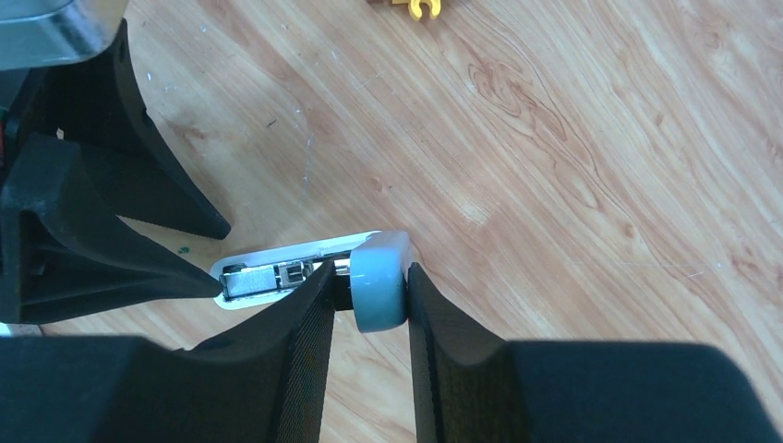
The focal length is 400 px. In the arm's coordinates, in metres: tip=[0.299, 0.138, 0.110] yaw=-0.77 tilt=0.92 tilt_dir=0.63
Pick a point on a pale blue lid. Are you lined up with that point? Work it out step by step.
Pale blue lid: pixel (380, 281)
Where the gripper would land if lowered straight down: (372, 271)
Offset right in the image ~ -0.001 m
Offset up in the image ~ -0.001 m
Image right, in the arm's axes = (cos(yaw), sin(yaw)) = (cos(-0.77), sin(-0.77)) = (0.718, -0.696)
Image up, in the arm's axes = (-sin(yaw), cos(yaw)) = (0.696, 0.718)
Move = offset right * image right + offset up * image up = -0.001 * (0.718, -0.696) + (-0.001) * (0.696, 0.718) = (-0.001, 0.000) m
Goal = tip + move = (0.299, 0.138) + (-0.001, 0.000) = (0.298, 0.138) m
Distance to move = sqrt((-0.001)**2 + 0.000**2) = 0.001 m
Lined up (within 0.02 m)? 0.001 < 0.02, so yes
